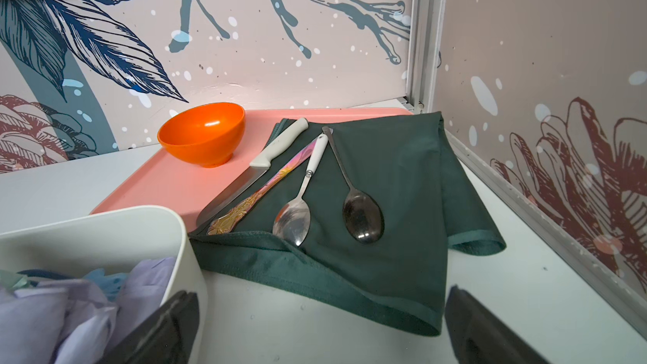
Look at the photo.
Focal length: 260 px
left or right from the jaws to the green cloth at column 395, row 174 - Right
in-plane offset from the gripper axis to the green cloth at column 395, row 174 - Right by 0.082m and down by 0.058m
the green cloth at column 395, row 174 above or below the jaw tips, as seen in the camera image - Above
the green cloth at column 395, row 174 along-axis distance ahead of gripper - 0.183m
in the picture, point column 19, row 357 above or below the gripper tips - Below
